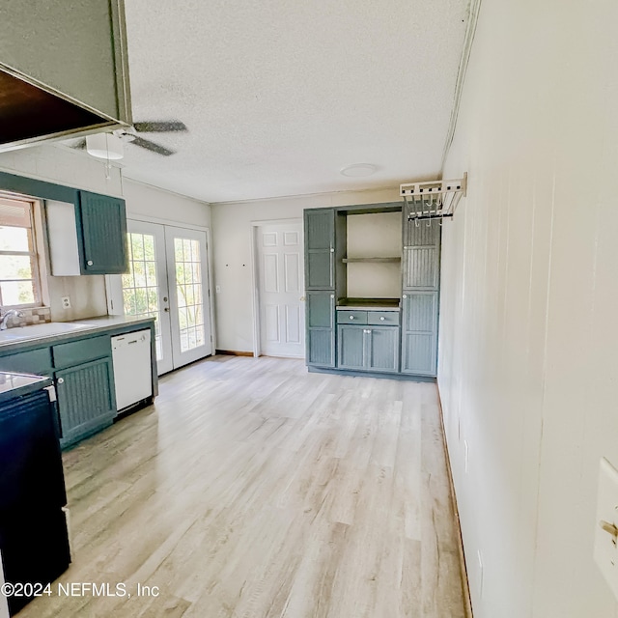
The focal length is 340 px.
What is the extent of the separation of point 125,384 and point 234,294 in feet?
8.37

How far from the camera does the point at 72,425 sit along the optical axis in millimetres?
2672

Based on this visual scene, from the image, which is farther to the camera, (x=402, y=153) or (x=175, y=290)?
(x=175, y=290)

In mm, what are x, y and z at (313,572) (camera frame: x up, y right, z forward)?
(-1213, 20, 1554)

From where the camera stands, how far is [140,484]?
2.22 m

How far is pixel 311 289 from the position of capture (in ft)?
14.9

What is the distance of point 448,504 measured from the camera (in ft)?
6.54

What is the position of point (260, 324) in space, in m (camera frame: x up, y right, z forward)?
(-0.26, -0.80, 5.52)

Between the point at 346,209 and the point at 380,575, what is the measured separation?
374 cm

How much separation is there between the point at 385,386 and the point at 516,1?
3628 mm

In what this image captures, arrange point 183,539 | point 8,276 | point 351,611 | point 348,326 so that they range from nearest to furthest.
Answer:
point 351,611, point 183,539, point 8,276, point 348,326

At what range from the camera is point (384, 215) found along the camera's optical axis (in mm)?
4645

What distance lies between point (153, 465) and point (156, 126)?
2.50 meters

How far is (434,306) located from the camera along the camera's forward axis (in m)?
3.99

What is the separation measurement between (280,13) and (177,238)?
12.4 feet

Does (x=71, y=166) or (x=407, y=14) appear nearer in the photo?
(x=407, y=14)

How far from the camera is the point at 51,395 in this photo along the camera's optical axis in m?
1.55

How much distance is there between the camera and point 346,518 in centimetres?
190

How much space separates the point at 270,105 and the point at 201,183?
2.29 meters

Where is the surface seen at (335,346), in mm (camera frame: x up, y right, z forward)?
(-492, 352, 4461)

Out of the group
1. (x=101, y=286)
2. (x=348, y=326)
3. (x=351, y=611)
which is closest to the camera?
(x=351, y=611)

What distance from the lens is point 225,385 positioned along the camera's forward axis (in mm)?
4133

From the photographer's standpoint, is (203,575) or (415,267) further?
(415,267)
